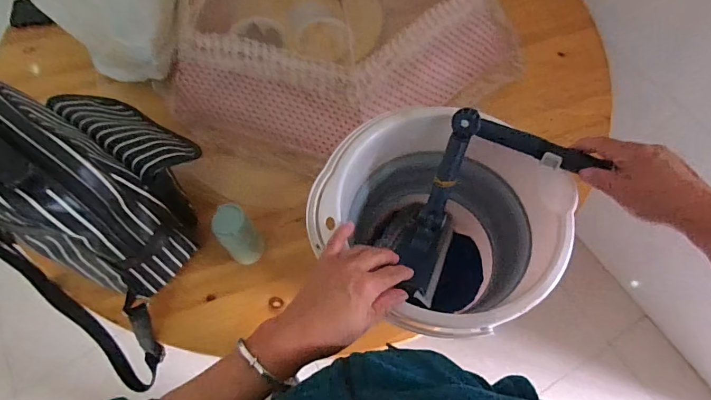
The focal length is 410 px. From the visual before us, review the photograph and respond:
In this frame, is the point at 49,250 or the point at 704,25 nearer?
the point at 49,250

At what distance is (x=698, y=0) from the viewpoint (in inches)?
36.39

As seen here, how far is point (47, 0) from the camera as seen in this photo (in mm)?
653

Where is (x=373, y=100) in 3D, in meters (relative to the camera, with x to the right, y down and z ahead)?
(0.031, -0.168, 0.696)

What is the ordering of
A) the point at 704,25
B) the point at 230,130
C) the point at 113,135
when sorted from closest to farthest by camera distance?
the point at 113,135 → the point at 230,130 → the point at 704,25

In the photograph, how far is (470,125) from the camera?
0.478m

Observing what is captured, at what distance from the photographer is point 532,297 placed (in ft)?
1.371

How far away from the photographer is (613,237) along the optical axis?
1390mm

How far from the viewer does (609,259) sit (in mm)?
1415

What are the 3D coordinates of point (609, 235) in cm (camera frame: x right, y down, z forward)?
(86.0, 12.1, 139.9)

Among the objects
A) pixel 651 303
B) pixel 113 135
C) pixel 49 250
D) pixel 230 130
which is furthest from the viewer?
pixel 651 303

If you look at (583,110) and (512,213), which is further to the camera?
(583,110)

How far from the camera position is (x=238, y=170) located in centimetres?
78.9

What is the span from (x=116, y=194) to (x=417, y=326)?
37.2 cm

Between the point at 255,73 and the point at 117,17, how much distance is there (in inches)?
9.42

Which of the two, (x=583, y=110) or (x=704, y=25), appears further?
(x=704, y=25)

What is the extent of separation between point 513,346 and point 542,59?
0.830 m

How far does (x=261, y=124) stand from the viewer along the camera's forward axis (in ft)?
2.455

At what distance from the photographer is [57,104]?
0.576 meters

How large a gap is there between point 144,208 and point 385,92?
41.7cm

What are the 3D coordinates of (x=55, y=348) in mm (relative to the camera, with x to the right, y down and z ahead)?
(-938, 465, 1293)

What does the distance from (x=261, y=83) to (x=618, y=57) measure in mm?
993

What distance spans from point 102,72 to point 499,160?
0.762 m
